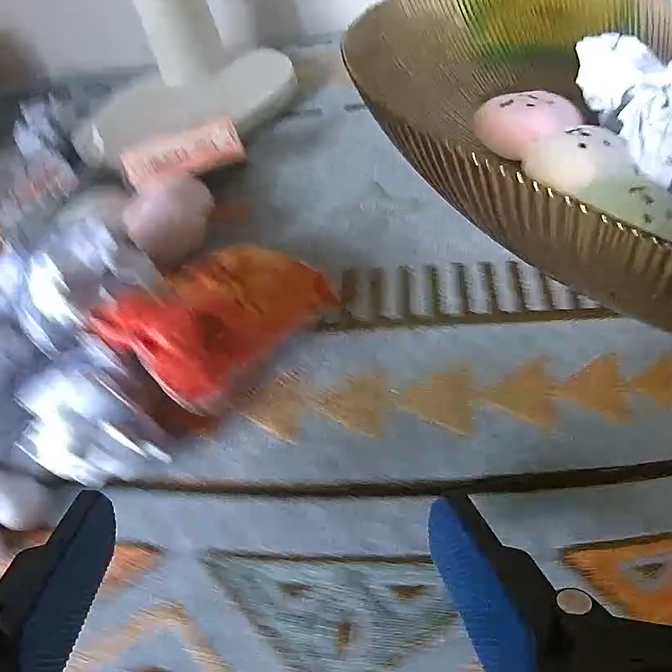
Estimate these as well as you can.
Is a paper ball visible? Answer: yes
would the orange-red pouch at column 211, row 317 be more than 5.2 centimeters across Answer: no
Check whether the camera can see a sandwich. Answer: no
